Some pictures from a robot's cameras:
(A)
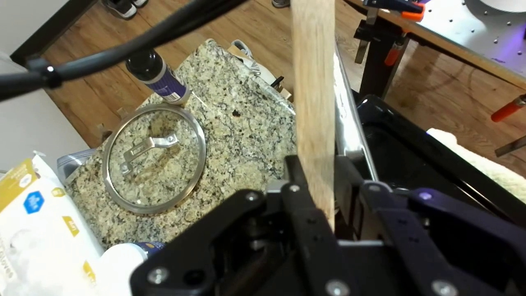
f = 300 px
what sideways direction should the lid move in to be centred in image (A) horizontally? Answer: Right.
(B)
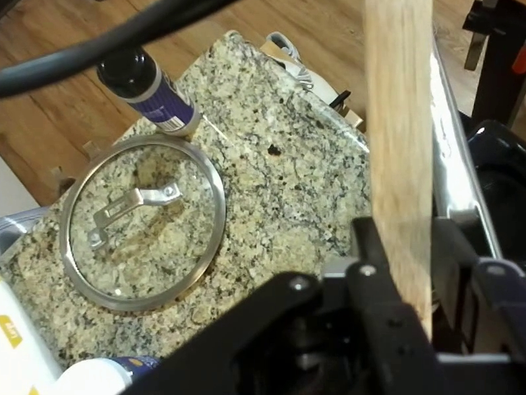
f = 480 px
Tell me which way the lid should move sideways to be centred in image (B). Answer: Right.
